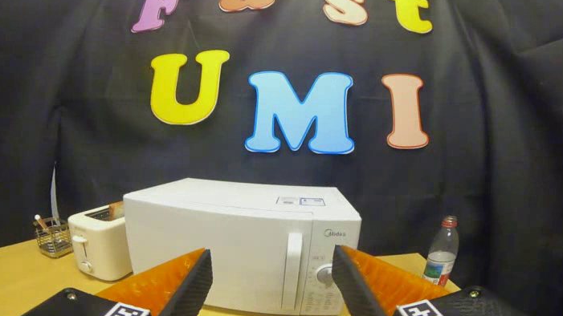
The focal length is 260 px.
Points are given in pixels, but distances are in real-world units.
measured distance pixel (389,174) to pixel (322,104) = 32.9 cm.
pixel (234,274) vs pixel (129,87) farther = Pixel (129,87).
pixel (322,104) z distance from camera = 80.7 cm.
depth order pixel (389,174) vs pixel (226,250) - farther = Pixel (389,174).
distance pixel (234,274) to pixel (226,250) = 5.2 cm.
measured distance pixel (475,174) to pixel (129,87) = 130.8 cm.
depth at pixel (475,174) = 72.2 cm.
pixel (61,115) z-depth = 82.6 cm.
